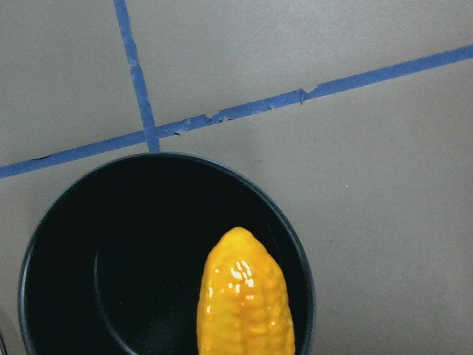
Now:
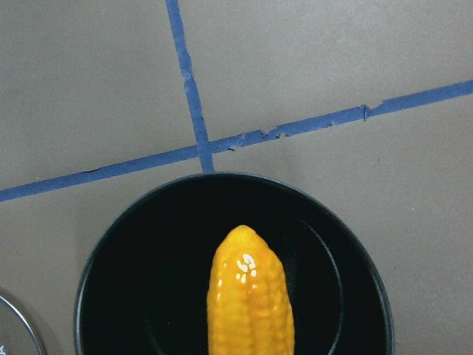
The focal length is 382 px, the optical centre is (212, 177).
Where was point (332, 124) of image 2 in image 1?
[271, 108]
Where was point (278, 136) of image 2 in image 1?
[221, 120]
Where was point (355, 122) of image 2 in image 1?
[292, 105]
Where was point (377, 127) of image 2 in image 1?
[313, 110]
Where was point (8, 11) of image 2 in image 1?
out of view
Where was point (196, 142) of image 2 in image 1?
[143, 128]
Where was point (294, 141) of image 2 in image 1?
[237, 124]
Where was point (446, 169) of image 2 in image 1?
[376, 147]
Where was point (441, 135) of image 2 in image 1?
[372, 116]
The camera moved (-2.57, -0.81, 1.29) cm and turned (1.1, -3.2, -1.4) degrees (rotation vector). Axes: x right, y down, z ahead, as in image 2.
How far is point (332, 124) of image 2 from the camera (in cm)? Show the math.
Same point in image 1: (271, 108)
Lens distortion: small
With the camera's turn undone = (271, 108) rotated by (-1.1, 3.2, 1.4) degrees = (294, 117)
Disparity in x = 294 − 332 = -38 px
Pixels from centre = 294 − 212 = 82 px
Depth = (focal length × move right − pixels from centre × move ahead) / disparity = (382 × (-2.57) − 82 × 1.29) / (-38) = (-981.74 − 105.78) / (-38) = -1087.52 / (-38) = 28.6 cm
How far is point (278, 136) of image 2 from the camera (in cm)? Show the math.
Same point in image 1: (221, 120)
Lens distortion: small
With the camera's turn undone = (221, 120) rotated by (-1.1, 3.2, 1.4) degrees = (244, 128)
Disparity in x = 244 − 278 = -34 px
Pixels from centre = 244 − 212 = 32 px
Depth = (focal length × move right − pixels from centre × move ahead) / disparity = (382 × (-2.57) − 32 × 1.29) / (-34) = (-981.74 − 41.28) / (-34) = -1023.02 / (-34) = 30.1 cm
